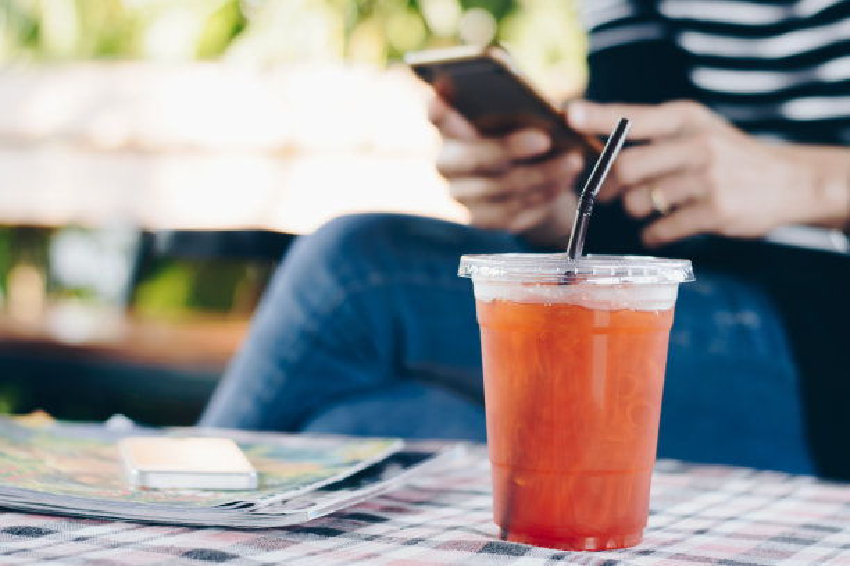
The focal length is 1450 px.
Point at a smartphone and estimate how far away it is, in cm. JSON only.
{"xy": [495, 95], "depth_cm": 84.8}
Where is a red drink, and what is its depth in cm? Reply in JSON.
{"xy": [574, 391], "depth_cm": 60.9}
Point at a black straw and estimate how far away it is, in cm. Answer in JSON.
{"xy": [595, 188], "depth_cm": 62.1}
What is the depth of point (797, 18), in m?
1.069
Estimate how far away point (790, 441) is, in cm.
92.6
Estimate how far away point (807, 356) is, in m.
0.944
